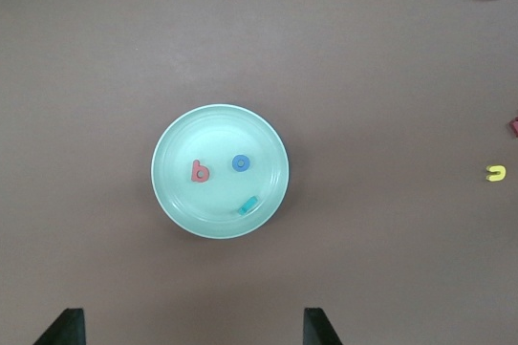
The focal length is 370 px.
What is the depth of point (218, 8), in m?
0.513
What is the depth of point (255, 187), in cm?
55.6
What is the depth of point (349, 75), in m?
0.532
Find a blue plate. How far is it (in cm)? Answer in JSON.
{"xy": [219, 160], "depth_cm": 54.9}
